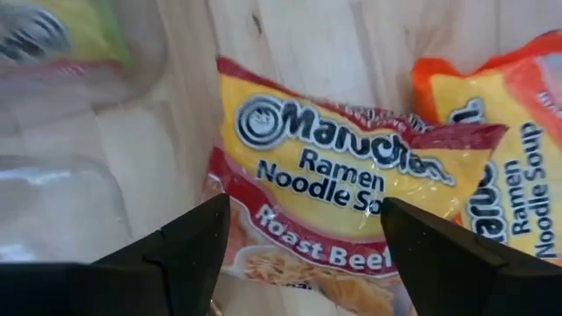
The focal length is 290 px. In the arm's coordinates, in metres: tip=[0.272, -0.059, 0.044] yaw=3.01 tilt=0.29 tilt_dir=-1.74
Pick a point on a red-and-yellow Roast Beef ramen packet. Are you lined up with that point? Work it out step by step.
Red-and-yellow Roast Beef ramen packet: at (334, 202)
Spot straight below the gripper: (306, 202)
Gap right in the picture ≈ 0.011 m
Gap up in the picture ≈ 0.000 m
Picture right, in the arm's axes = (cos(yaw), sin(yaw)) = (cos(3.01), sin(3.01)) = (-0.991, 0.131)
Picture up, in the arm's axes = (-sin(yaw), cos(yaw)) = (-0.131, -0.991)
Move = gap right * picture right + gap up * picture up = 0.011 * (-0.991, 0.131) + 0.000 * (-0.131, -0.991) = (-0.011, 0.001) m
Target = tip + move = (0.272, -0.059) + (-0.011, 0.001) = (0.261, -0.058) m
Length of the move = sqrt((-0.011)^2 + 0.001^2) = 0.011 m
Lined up (within 0.02 m)? 0.011 < 0.02, so yes
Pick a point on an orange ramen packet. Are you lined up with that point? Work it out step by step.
Orange ramen packet: at (500, 167)
Spot straight below the gripper: (306, 202)
Gap right in the picture ≈ 0.096 m
Gap up in the picture ≈ 0.013 m
Picture right, in the arm's axes = (cos(yaw), sin(yaw)) = (cos(3.01), sin(3.01)) = (-0.991, 0.131)
Picture up, in the arm's axes = (-sin(yaw), cos(yaw)) = (-0.131, -0.991)
Move = gap right * picture right + gap up * picture up = 0.096 * (-0.991, 0.131) + 0.013 * (-0.131, -0.991) = (-0.097, 0.000) m
Target = tip + move = (0.272, -0.059) + (-0.097, 0.000) = (0.175, -0.059) m
Length of the move = sqrt((-0.097)^2 + 0.000^2) = 0.097 m
Lined up (within 0.02 m)? 0.097 >= 0.02, so no
